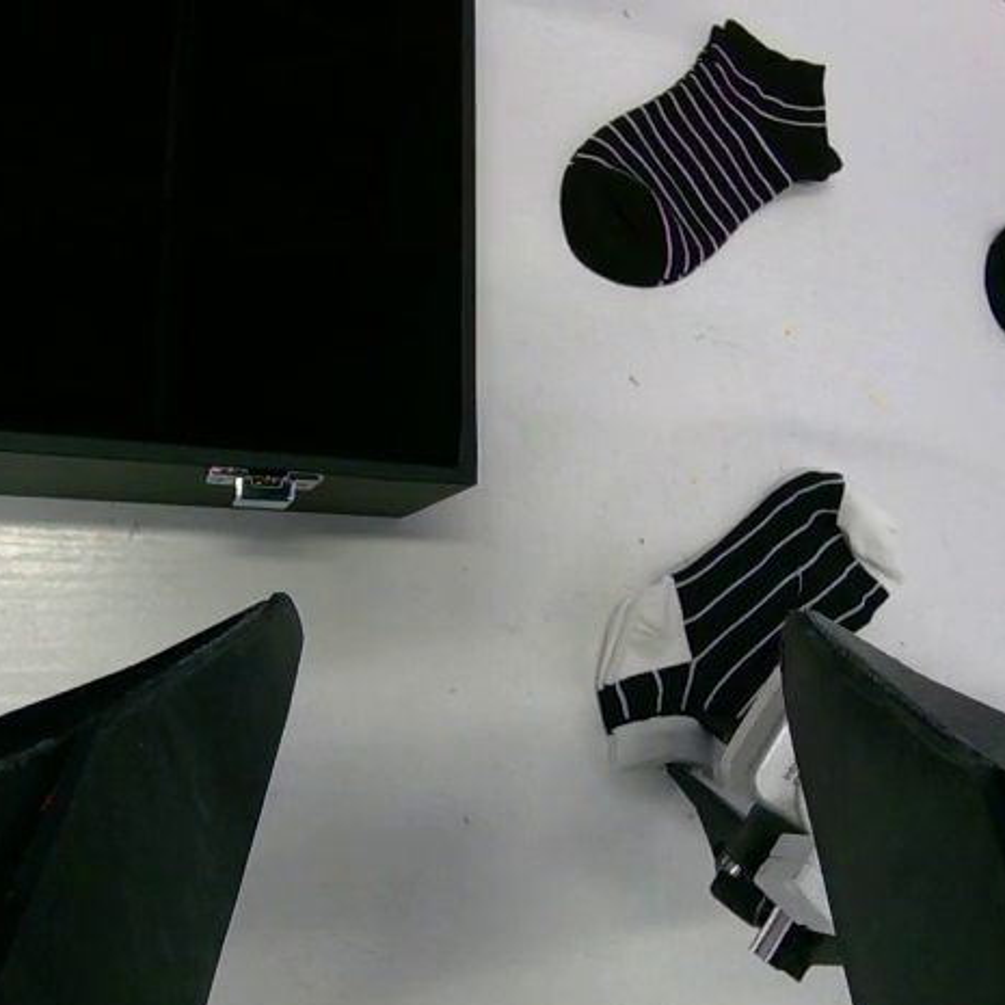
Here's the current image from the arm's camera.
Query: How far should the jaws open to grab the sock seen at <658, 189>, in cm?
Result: Maybe 7.5 cm.
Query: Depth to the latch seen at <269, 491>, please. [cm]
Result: 25.2 cm.
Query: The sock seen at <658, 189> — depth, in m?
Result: That's 0.415 m.
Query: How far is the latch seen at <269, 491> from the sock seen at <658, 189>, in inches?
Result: My estimate is 10.3 in.
